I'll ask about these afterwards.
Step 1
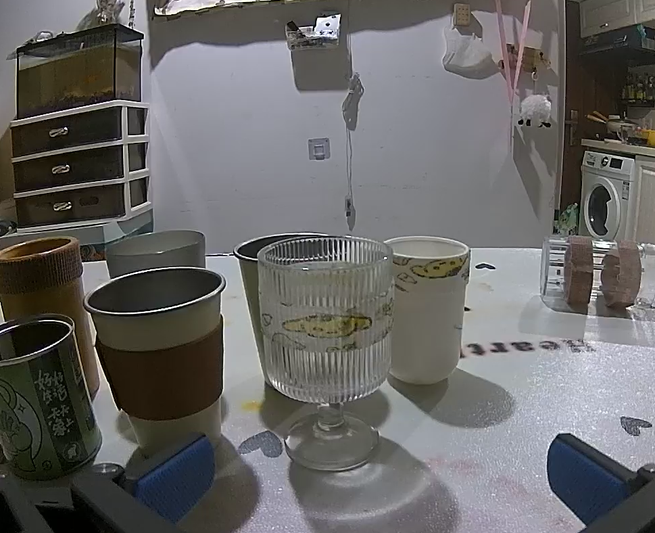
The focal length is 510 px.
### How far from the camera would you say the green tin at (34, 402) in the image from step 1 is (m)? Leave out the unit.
0.243

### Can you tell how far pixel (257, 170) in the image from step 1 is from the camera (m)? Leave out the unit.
1.291

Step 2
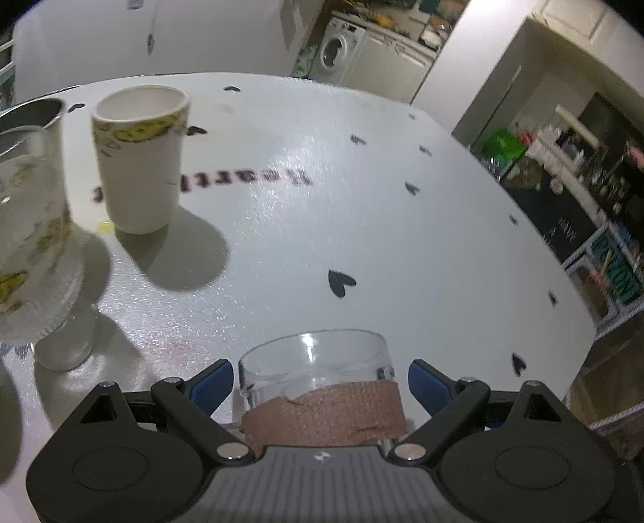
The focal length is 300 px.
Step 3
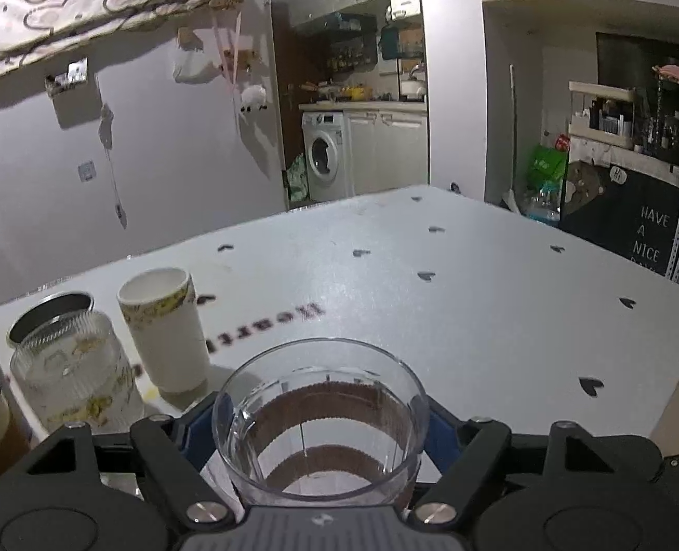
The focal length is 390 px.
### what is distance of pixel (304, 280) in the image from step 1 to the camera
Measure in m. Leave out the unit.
0.234

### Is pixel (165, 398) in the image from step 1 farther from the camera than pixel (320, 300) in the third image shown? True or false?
False

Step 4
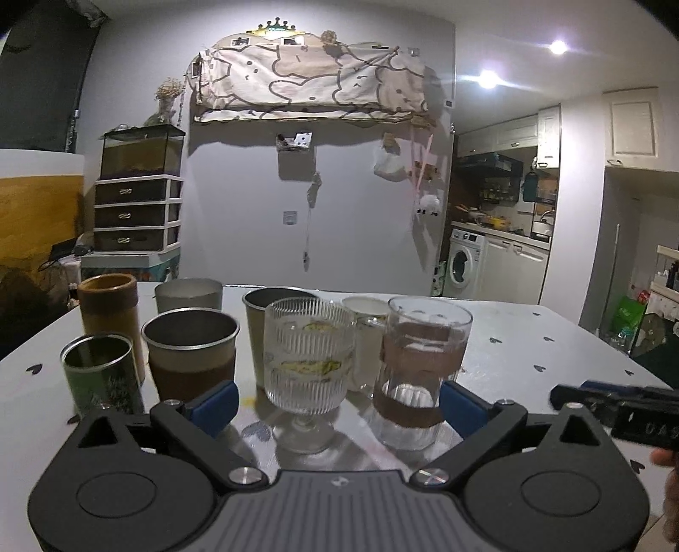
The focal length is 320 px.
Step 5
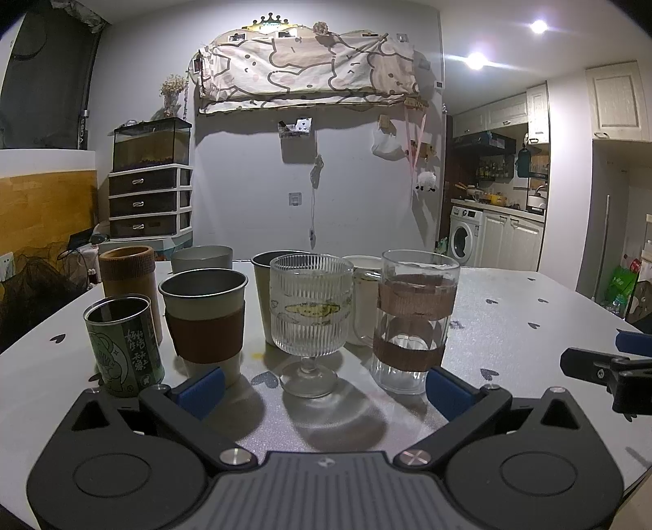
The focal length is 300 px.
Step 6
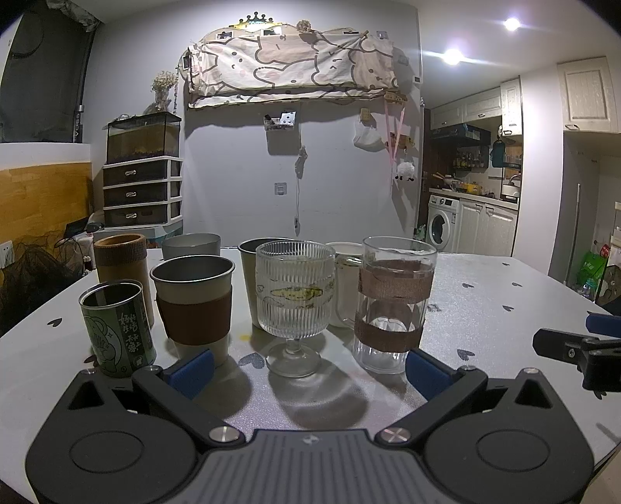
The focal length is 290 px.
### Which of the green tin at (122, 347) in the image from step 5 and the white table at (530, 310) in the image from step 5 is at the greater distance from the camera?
white table

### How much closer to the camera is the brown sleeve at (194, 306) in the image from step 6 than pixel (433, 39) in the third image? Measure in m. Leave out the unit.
1.517

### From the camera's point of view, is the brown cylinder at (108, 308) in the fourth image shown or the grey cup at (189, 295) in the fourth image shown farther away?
grey cup

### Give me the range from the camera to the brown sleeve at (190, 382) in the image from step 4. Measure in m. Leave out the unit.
0.213

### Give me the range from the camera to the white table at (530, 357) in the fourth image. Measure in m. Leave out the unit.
0.476

